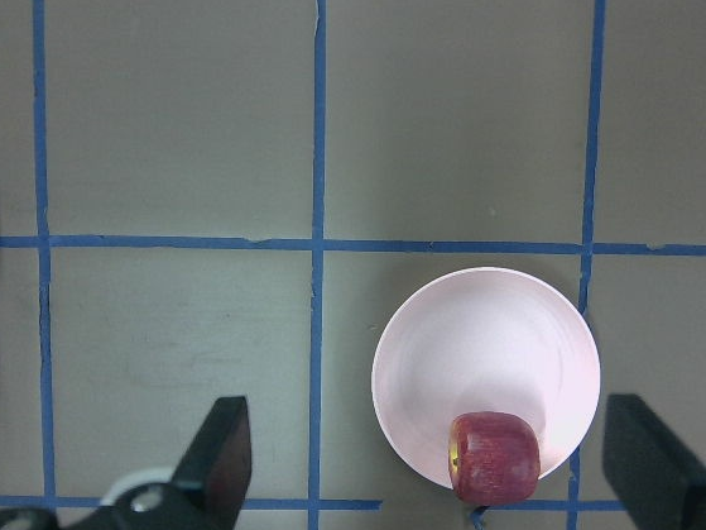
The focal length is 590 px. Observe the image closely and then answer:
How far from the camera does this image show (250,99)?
51.5 cm

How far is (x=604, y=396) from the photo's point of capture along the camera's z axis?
0.528 metres

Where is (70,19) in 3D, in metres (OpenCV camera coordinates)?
(-0.240, -0.208, 0.513)

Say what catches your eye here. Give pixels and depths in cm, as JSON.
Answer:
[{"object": "apple", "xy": [491, 459], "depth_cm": 45.5}]

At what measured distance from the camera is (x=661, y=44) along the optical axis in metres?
0.501

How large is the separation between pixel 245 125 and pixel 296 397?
24.4 cm

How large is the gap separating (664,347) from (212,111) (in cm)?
45.4

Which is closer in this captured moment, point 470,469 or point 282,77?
point 470,469

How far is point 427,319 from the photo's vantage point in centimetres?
52.0

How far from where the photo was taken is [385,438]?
537 millimetres

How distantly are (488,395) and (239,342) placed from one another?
22.8 centimetres

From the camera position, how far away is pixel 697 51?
50.1 centimetres

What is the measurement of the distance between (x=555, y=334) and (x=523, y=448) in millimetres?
110

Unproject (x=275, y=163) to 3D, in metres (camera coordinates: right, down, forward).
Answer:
(-0.067, -0.088, 0.519)

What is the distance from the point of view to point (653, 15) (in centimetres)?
50.0

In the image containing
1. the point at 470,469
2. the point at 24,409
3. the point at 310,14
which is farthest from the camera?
the point at 24,409

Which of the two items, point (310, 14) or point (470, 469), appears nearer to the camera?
point (470, 469)

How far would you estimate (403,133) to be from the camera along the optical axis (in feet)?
1.687
